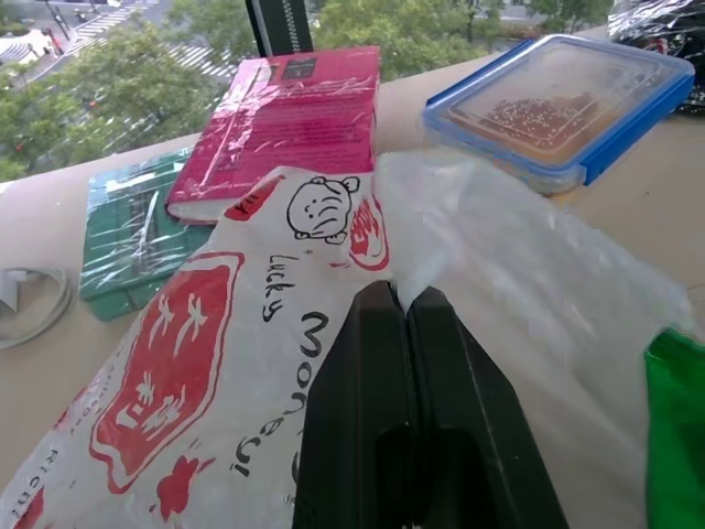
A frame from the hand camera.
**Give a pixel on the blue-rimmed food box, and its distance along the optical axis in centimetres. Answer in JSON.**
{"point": [556, 105], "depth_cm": 32.6}

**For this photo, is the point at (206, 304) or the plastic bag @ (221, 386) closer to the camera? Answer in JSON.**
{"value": "plastic bag @ (221, 386)"}

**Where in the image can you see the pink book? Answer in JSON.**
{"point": [281, 116]}

